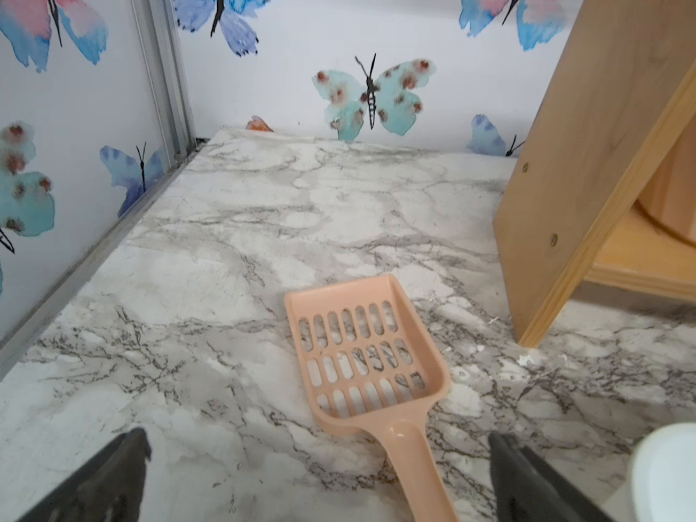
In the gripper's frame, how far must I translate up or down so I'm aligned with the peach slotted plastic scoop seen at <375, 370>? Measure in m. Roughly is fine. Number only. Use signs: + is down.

0.09

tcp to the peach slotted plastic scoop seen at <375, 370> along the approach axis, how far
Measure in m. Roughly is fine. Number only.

0.12

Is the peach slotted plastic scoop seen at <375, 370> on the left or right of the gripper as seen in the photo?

right

